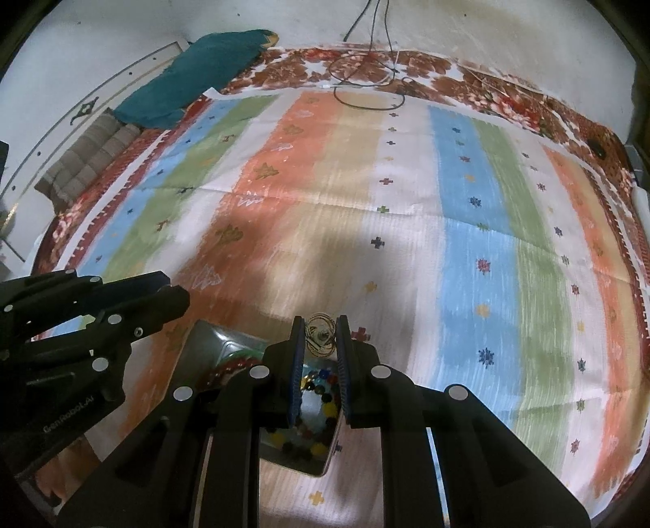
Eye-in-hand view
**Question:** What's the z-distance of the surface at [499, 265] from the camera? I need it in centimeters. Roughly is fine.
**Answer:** 26cm

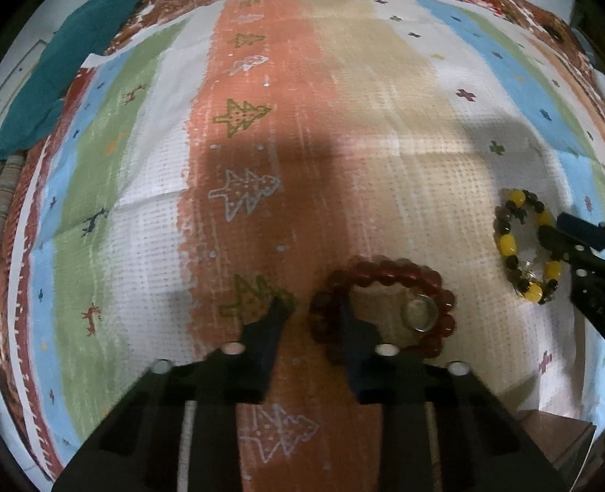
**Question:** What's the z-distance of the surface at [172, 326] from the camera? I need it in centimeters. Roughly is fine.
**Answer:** 12cm

